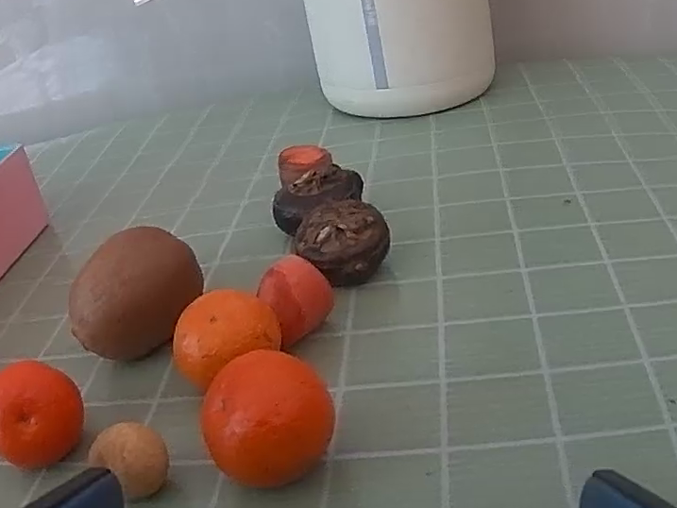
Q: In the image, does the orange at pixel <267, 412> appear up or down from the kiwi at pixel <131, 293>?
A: Down.
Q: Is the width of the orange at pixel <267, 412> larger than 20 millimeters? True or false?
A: True.
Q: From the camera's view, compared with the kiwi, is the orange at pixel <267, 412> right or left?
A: Right.
